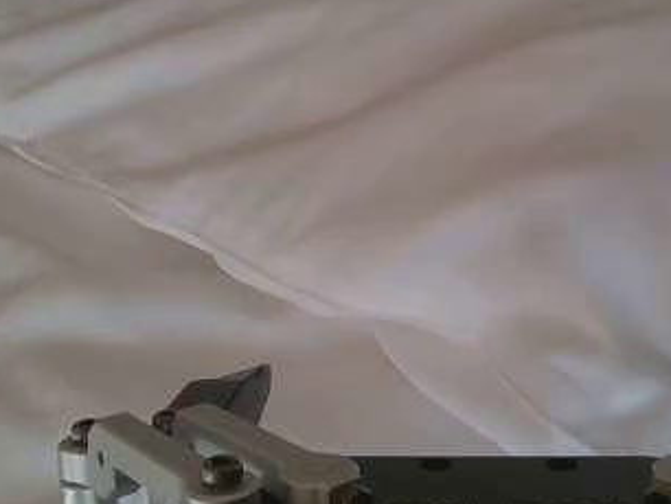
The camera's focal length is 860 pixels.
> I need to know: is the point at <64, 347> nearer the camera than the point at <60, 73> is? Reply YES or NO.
YES
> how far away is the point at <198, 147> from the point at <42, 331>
roughly 12 centimeters
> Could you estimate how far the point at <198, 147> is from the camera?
roughly 42 centimeters
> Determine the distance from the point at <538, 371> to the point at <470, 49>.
roughly 13 centimeters
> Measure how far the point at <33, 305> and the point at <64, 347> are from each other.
roughly 5 centimeters
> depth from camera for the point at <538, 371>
roughly 24 centimeters
